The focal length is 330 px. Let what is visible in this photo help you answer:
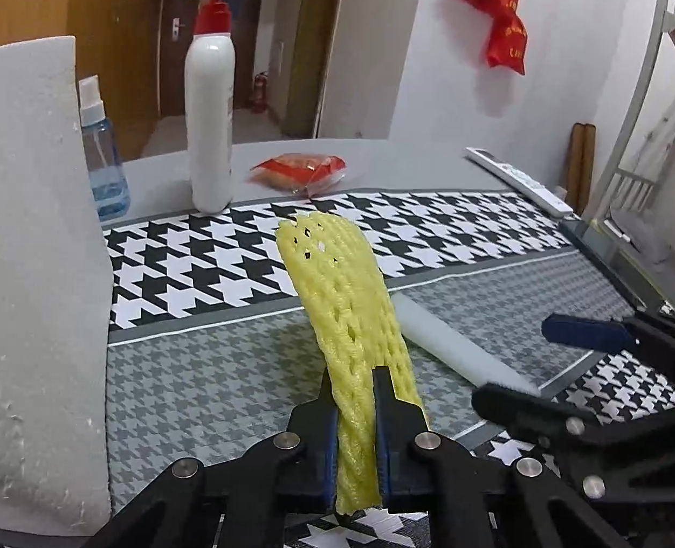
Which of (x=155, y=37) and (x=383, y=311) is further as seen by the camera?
(x=155, y=37)

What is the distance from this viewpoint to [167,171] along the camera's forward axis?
1.052 ft

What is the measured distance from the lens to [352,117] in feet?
5.119

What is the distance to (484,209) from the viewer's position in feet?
1.113

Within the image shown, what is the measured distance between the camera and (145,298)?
18.5 centimetres

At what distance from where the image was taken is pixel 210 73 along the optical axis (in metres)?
0.190

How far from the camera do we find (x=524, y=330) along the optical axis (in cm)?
20.4

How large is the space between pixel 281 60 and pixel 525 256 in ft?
10.170

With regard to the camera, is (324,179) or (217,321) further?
(324,179)

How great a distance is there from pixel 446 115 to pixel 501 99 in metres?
0.347

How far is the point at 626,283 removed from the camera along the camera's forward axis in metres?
0.258

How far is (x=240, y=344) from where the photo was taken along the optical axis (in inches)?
6.76

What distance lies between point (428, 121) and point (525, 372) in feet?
4.435

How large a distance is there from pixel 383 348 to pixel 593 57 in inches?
92.15

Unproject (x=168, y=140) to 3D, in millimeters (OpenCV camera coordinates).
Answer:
(-1453, -1149, 2419)

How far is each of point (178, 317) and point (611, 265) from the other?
0.416 m

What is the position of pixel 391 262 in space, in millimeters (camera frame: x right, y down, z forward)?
(40, -8, 241)

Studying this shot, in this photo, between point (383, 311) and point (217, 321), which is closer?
point (383, 311)

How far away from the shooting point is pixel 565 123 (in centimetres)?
154.7

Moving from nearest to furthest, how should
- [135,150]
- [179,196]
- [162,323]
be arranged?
[162,323] < [179,196] < [135,150]

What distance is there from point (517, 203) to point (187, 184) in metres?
0.387

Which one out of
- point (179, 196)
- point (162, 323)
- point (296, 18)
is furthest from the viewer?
point (296, 18)

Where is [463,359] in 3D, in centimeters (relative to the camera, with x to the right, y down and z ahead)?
(6.9, 4.7, 17.0)
